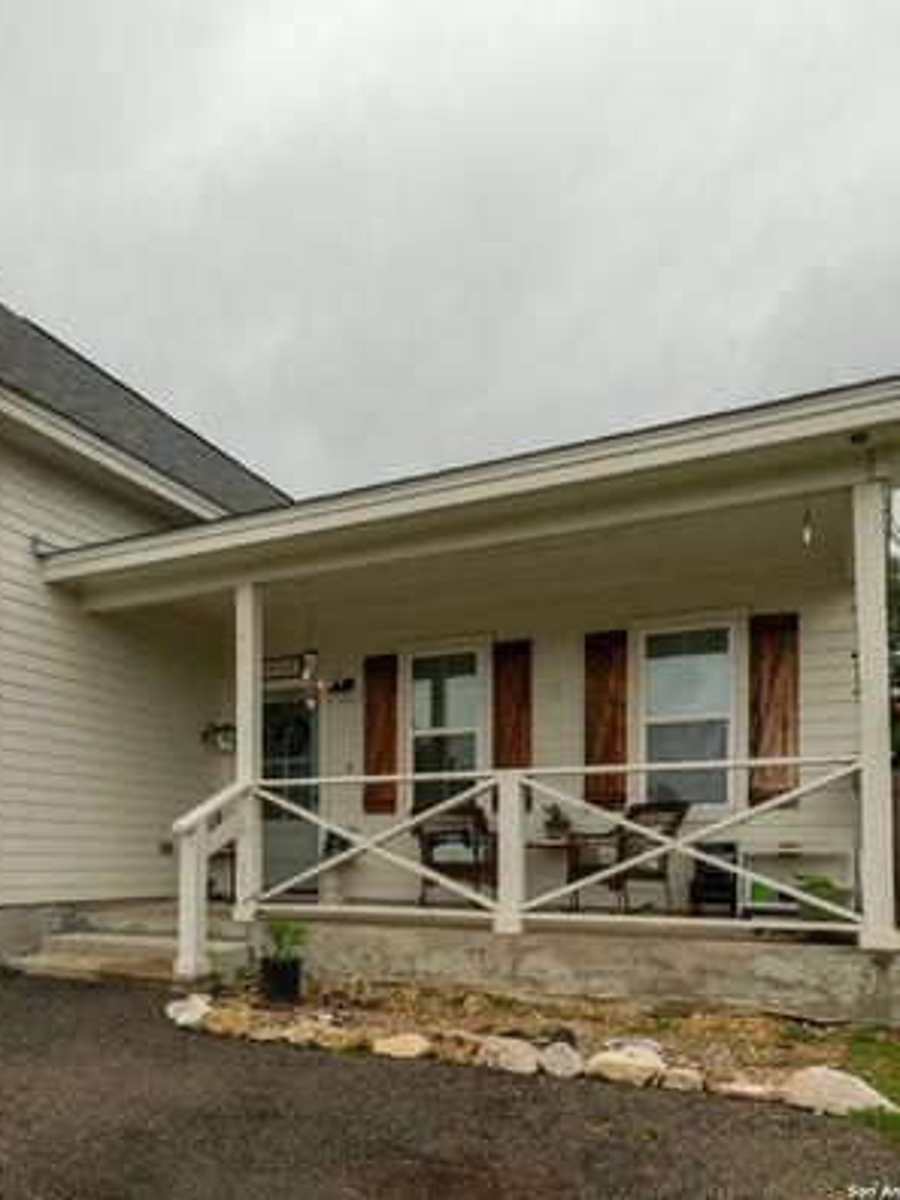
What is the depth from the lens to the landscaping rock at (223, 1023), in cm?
575.2
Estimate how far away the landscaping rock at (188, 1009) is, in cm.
591.8
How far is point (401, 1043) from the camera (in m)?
5.16
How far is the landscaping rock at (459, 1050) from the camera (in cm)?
508.2
